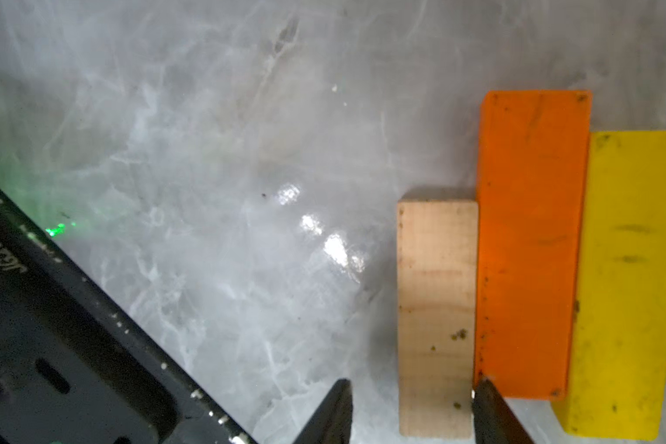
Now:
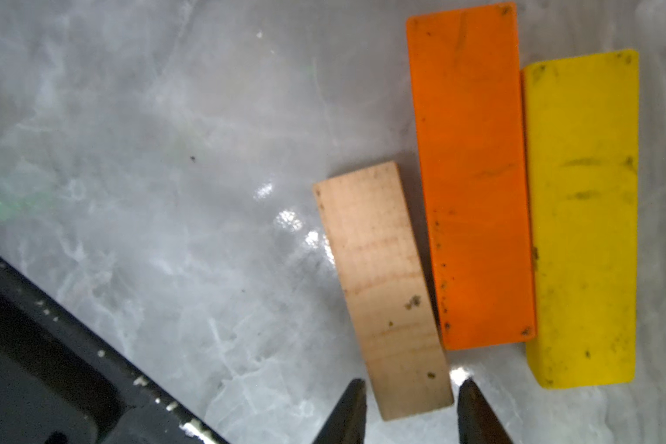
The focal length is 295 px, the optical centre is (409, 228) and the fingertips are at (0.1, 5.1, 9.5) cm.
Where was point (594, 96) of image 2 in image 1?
[652, 169]
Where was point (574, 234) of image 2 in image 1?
[617, 294]
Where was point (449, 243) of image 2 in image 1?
[494, 298]
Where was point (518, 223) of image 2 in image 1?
[563, 289]
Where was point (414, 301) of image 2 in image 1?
[460, 334]
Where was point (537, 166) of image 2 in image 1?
[590, 226]
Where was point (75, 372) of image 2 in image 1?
[140, 382]
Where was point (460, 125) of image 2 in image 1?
[522, 190]
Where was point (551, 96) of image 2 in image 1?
[611, 164]
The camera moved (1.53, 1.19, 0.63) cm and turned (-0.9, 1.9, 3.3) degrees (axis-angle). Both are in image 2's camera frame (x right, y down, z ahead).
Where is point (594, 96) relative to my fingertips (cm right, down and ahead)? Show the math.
Match in image 1: (652, 169)
Lens distortion: small
With the camera's turn undone = (652, 169) rotated by (0.9, -1.9, -3.3) degrees = (633, 152)
Disparity in y = 152 − 96 = 56 px
Pixels from centre = 152 − 228 = -76 px
Depth = (focal length × move down − pixels from centre × move ahead) / disparity = (295 × 1.19 − (-76) × 0.63) / 56 = (351.05 − (-47.88)) / 56 = 398.93 / 56 = 7.1 cm
Right of the camera ≈ 4.5 cm
Down from the camera ≈ -3.0 cm
Offset = (right, down, depth) − fingertips = (4.5, -3.0, 7.1) − (0.1, 5.1, 9.5) = (4.4, -8.1, -2.4) cm
Between the fingers? no
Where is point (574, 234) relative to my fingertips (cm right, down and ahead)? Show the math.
Match in image 1: (617, 294)
Lens distortion: small, but non-square pixels can throw off triangulation
Depth ≈ 8.4 cm
Right of the camera = (x − centre x) × depth / focal length = (574 − 409) × 8.4 / 295 = 4.7 cm
Down from the camera = (y − centre y) × depth / focal length = (234 − 228) × 8.4 / 295 = 0.2 cm
Offset = (right, down, depth) − fingertips = (4.7, 0.2, 8.4) − (0.1, 5.1, 9.5) = (4.6, -4.9, -1.1) cm
Between the fingers? no
